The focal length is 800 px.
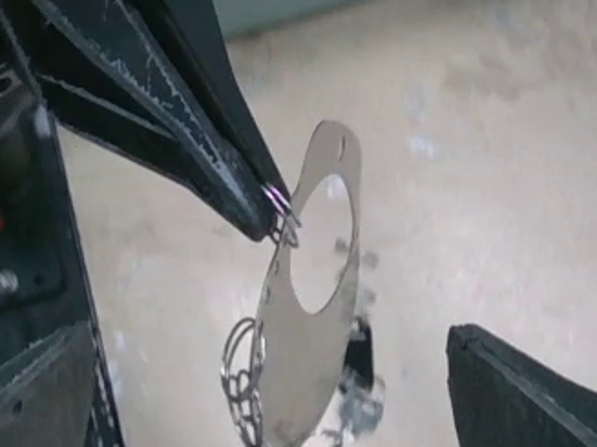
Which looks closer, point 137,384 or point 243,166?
point 243,166

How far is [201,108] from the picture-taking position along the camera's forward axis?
0.690 ft

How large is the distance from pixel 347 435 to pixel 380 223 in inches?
5.66

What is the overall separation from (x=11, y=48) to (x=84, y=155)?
362mm

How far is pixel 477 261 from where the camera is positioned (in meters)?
0.525

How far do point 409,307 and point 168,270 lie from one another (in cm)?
15.8

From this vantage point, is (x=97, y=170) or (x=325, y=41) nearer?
(x=97, y=170)

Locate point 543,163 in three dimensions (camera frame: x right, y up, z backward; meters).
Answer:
(0.172, 0.043, -0.562)

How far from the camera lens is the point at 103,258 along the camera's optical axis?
1.739 feet

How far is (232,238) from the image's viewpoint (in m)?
0.536

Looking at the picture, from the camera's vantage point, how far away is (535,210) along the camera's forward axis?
54.4 cm

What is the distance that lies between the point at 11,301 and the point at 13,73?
304mm

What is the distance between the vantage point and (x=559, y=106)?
587mm

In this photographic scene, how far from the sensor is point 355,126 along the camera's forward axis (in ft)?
1.898

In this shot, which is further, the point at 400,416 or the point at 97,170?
the point at 97,170

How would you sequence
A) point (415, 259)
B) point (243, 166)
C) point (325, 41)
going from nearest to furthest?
point (243, 166) < point (415, 259) < point (325, 41)

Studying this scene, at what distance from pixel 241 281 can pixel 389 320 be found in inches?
3.85

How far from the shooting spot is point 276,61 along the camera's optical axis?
61.2cm

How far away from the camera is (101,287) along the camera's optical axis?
52.0 cm

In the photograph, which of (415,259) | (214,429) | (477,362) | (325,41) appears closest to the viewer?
(477,362)

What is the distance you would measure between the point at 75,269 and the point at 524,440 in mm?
454

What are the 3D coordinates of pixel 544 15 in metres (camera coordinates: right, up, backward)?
(0.198, 0.168, -0.632)

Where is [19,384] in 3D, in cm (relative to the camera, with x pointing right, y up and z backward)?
(-3.7, -2.1, -10.5)
